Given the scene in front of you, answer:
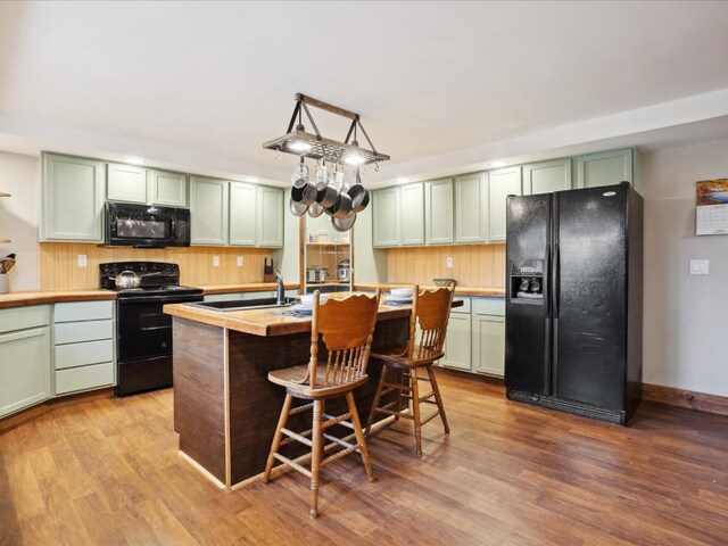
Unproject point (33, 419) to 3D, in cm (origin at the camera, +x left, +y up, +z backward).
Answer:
(248, -110, -311)

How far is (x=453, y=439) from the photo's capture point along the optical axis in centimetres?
271

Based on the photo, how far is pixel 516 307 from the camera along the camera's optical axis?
3.45 metres

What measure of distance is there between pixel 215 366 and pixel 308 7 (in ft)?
5.78

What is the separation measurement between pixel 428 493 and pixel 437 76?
2.35m

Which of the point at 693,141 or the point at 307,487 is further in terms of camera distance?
the point at 693,141

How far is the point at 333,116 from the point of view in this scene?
3191 mm

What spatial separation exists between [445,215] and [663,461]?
2.89 metres

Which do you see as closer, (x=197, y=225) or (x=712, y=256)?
(x=712, y=256)

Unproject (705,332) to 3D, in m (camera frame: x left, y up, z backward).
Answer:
(-2.74, -0.48, -3.32)

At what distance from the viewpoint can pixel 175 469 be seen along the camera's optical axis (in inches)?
91.3

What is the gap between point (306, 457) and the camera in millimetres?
2387

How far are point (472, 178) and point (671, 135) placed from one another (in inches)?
66.7

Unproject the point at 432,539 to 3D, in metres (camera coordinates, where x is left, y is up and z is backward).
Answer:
(-0.29, -1.11, -1.73)

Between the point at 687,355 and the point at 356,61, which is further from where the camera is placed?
the point at 687,355

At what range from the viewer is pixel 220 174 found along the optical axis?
4496mm

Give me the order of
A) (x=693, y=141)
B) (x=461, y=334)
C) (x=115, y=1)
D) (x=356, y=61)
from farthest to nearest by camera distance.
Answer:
1. (x=461, y=334)
2. (x=693, y=141)
3. (x=356, y=61)
4. (x=115, y=1)

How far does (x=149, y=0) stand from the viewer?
180 centimetres

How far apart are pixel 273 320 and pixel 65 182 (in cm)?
288

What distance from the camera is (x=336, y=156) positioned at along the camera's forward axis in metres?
2.69

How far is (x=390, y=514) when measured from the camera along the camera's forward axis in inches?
74.9

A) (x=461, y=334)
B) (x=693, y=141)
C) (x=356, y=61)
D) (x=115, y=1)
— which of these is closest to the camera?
(x=115, y=1)

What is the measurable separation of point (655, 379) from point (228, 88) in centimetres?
406
